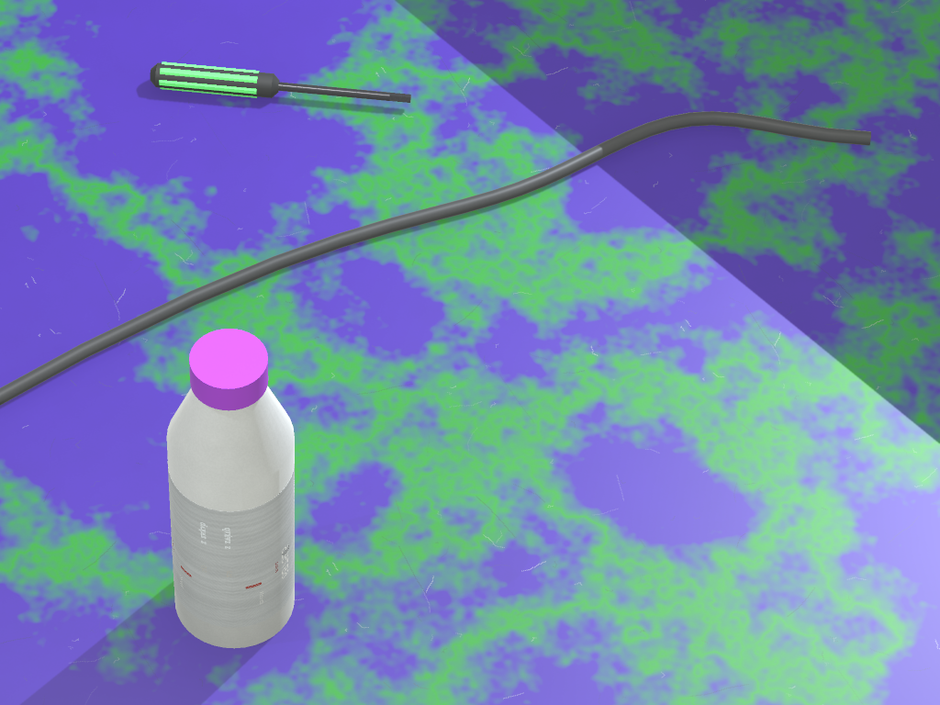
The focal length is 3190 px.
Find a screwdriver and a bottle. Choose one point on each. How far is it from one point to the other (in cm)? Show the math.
Screwdriver: at (247, 83), depth ≈ 151.6 cm
Bottle: at (231, 496), depth ≈ 124.1 cm
Difference across the image ≈ 18.4 cm
Depth difference = 151.6 - 124.1 = 27.5 cm
Straight-line distance = √(difference across the image² + depth difference²) = √(18.4² + 27.5²) = 33.1 cm
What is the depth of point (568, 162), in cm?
149.6
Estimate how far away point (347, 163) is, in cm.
149.9
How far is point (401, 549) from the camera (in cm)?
135.6
